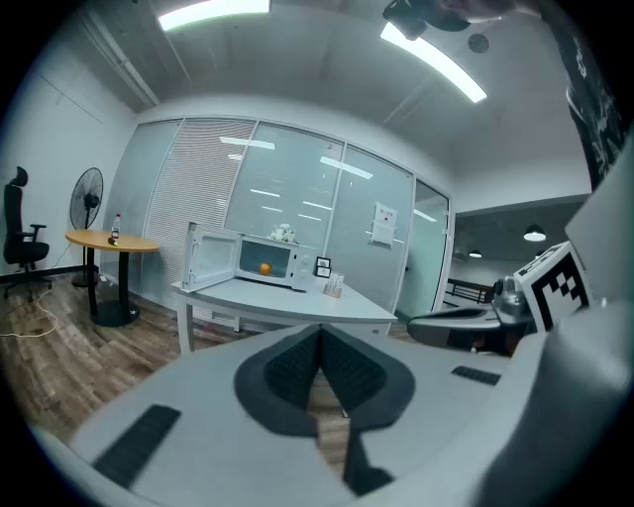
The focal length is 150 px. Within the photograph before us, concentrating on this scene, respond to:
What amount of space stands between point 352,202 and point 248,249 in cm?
125.2

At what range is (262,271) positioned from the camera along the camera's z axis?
79.9 centimetres

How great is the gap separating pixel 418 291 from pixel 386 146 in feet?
7.251

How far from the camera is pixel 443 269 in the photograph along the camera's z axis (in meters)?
2.026

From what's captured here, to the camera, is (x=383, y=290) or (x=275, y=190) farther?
(x=383, y=290)

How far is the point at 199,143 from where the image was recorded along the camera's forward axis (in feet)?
4.021

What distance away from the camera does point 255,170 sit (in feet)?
4.543

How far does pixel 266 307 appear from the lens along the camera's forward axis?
512 millimetres

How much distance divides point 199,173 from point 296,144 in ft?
3.688

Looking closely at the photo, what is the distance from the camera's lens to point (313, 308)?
0.606 metres

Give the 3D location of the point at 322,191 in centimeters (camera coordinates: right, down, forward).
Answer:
(4.8, -66.2, 154.0)

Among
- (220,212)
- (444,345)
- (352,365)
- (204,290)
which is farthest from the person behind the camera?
(220,212)

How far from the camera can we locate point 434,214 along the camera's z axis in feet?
6.796

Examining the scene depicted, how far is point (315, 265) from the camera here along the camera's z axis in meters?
1.513

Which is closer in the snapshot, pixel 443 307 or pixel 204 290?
pixel 204 290

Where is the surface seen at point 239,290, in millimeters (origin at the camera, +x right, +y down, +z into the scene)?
(-349, 167, 608)

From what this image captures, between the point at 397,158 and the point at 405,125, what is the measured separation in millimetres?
773

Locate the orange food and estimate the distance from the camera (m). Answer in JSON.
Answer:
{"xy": [264, 267], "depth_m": 0.797}
